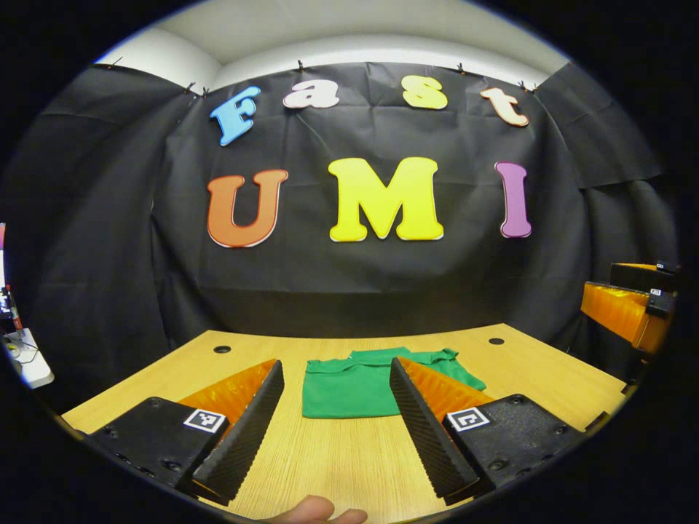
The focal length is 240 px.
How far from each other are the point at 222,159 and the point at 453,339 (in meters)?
1.029

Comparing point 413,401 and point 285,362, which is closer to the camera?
point 413,401

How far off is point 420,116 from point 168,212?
0.974 metres

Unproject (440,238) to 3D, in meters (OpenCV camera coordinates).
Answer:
(0.268, -0.080, 0.643)

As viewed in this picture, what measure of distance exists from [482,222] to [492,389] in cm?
53.2

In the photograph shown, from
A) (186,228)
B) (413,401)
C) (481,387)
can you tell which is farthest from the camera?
(186,228)

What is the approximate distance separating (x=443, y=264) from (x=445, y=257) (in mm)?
24

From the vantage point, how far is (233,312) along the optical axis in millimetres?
684

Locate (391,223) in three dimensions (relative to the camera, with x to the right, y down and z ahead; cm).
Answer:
(12.1, -12.7, 65.4)

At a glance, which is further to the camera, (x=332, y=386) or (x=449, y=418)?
(x=332, y=386)

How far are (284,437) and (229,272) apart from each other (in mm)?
577

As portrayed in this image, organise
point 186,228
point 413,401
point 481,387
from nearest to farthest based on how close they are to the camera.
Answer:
point 413,401
point 481,387
point 186,228

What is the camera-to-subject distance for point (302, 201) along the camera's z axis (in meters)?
0.680

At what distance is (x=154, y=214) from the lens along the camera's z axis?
2.023 feet

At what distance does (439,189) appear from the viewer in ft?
2.106

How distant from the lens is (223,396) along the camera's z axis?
0.083 metres

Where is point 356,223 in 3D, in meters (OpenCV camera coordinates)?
(0.020, -0.128, 0.663)

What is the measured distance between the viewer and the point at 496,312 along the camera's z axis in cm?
68.1

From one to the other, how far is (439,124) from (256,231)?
75.6 centimetres

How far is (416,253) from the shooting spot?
64.8 centimetres

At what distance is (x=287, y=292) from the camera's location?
0.669 metres

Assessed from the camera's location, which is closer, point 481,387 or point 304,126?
point 481,387

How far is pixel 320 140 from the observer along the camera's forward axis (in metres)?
0.673
